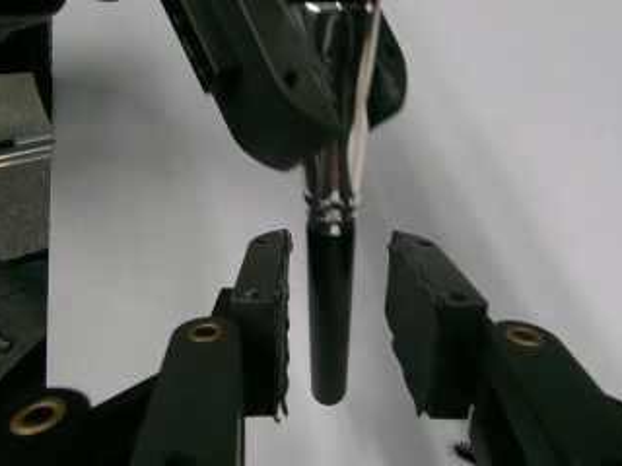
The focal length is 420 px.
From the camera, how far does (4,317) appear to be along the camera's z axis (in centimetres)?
22.8

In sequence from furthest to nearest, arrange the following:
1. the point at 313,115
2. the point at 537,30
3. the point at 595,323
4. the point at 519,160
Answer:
the point at 537,30
the point at 519,160
the point at 595,323
the point at 313,115

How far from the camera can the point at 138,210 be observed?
0.221 m

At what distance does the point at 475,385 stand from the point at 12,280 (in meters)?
0.268

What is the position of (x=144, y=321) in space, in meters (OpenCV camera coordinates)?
(-0.076, 0.040, 0.190)

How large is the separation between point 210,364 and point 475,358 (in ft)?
0.151

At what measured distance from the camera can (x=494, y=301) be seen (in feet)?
0.631

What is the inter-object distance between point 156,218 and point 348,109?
0.539 ft

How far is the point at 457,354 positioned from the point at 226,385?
42mm

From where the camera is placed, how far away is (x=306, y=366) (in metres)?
0.179

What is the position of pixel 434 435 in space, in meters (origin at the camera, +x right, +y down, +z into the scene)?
(0.048, 0.079, 0.165)

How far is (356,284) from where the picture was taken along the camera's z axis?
19.8cm

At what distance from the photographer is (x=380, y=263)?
0.666ft

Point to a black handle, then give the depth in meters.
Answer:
(331, 321), 0.111 meters

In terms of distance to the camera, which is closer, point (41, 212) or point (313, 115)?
point (313, 115)

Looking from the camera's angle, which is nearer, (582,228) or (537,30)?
(582,228)

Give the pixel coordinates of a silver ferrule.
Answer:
[337,166]

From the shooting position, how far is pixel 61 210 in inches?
8.75

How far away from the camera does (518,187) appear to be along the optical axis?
224 mm
